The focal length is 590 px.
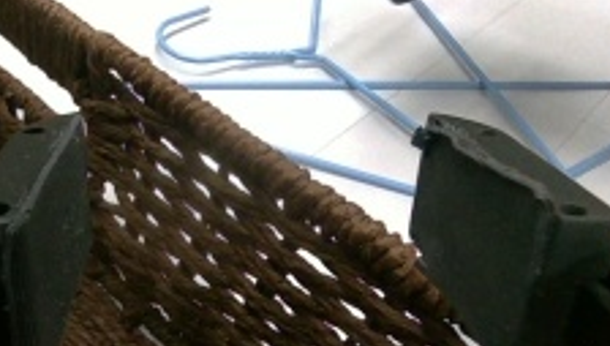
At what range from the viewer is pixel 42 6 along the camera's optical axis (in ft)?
0.598

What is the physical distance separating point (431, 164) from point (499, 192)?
0.020m

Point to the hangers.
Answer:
[456,88]

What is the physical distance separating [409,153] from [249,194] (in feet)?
0.654

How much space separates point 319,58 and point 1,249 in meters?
0.326

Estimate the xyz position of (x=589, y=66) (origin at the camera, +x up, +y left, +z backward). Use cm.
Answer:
(7.2, -19.1, -44.2)

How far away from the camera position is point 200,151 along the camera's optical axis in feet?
0.536

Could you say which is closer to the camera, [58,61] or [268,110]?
[58,61]

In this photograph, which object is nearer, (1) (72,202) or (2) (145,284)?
(1) (72,202)

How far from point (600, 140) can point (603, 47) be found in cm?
11.0

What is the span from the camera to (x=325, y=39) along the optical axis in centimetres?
40.4

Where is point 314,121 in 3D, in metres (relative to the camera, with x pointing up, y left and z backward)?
(0.029, -0.004, -0.344)

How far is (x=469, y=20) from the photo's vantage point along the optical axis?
1.493ft

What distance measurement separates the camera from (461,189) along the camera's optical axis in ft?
0.329

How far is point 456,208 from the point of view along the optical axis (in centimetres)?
10.2

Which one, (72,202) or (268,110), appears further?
(268,110)

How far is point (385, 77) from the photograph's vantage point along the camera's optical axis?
388mm

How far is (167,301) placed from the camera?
0.685ft
